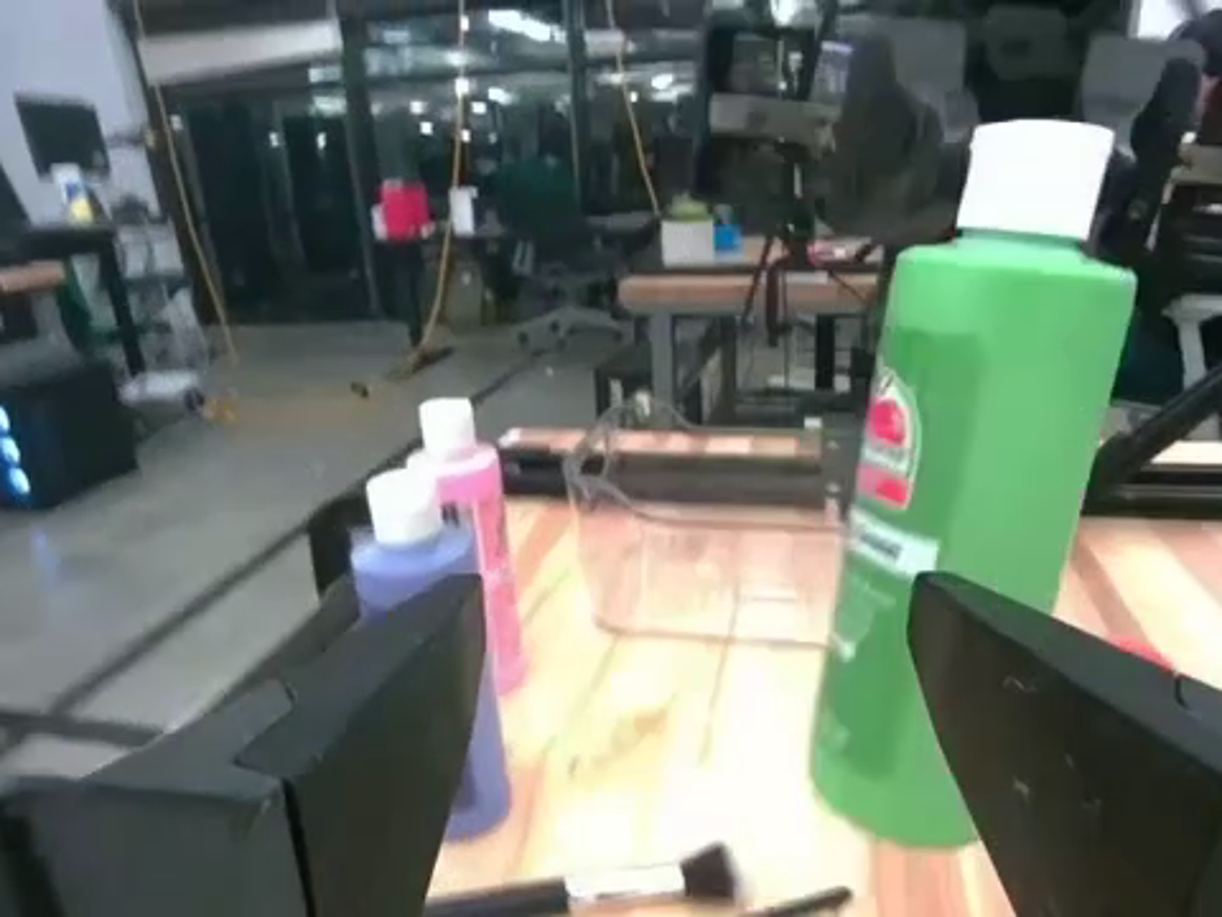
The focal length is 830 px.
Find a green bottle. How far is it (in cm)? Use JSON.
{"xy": [1006, 306], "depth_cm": 17.0}
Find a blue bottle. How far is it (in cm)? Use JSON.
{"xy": [413, 548], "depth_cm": 32.6}
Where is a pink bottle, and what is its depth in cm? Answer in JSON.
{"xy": [464, 462], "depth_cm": 42.9}
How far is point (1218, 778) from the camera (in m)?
0.059
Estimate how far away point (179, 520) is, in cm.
285.0
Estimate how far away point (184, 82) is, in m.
4.699
